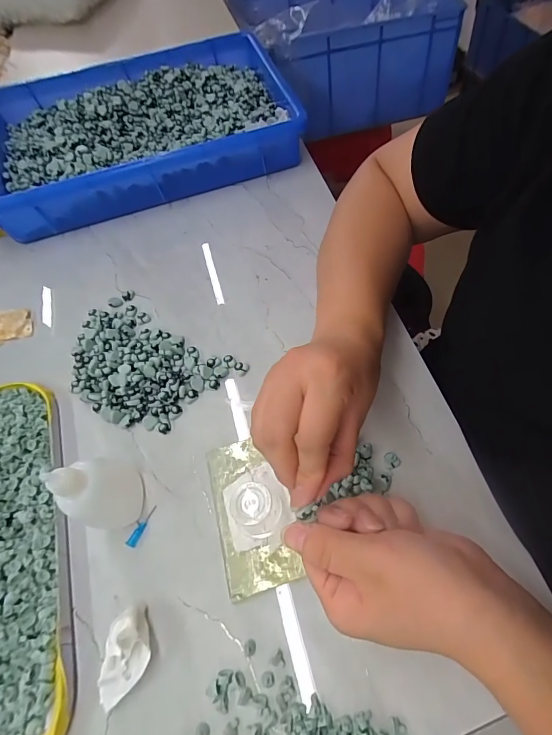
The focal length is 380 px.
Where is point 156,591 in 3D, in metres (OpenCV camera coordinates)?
(-0.078, 0.153, 0.291)

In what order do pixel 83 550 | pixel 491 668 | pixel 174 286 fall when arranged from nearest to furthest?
pixel 491 668, pixel 83 550, pixel 174 286

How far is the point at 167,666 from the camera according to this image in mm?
271

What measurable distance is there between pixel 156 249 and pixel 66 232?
0.384ft

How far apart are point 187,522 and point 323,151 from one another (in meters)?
1.010

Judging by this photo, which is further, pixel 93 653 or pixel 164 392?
pixel 164 392

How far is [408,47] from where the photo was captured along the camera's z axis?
79.9cm

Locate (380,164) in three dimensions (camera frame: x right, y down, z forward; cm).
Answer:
(9.9, -19.0, 33.2)

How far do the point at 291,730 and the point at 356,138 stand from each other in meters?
1.144

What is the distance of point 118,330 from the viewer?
1.271 feet

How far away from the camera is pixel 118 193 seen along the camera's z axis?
0.446 metres

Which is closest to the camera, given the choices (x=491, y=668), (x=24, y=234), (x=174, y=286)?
(x=491, y=668)

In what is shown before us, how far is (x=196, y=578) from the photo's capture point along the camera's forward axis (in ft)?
0.953

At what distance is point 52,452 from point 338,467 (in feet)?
0.800

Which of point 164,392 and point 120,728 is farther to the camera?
point 164,392

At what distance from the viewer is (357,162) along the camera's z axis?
104.1cm

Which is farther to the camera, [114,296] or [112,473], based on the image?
[114,296]

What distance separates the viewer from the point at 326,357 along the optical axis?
21.3 cm

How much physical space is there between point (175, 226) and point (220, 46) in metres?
0.300

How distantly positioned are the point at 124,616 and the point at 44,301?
310mm

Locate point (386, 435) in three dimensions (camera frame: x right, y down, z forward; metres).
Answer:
(0.093, 0.053, 0.307)

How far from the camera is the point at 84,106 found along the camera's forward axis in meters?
0.519

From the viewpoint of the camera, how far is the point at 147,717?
0.263 meters
